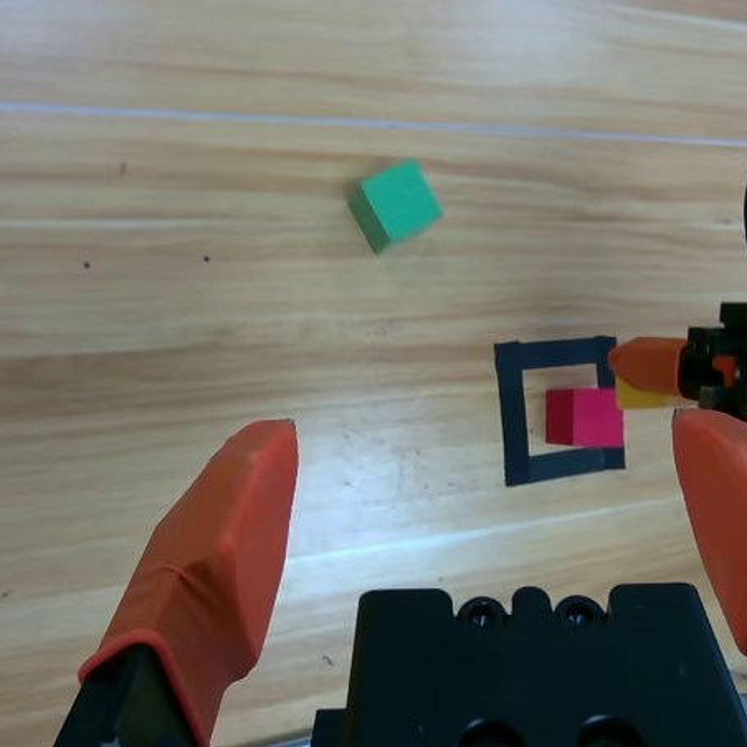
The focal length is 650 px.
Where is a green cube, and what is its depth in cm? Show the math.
Pixel: (395, 202)
Opposite edges: (357, 224), (429, 186)
Size in pixels = sqrt((429 - 357)^2 + (224 - 186)^2) = 81 px
Actual size: about 5.3 cm
Distance = focal length * actual size / size in pixels = 650 * 5.3 / 81 = 42.5 cm
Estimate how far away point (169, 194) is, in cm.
39.5
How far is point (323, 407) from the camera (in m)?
0.42
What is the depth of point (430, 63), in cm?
45.0
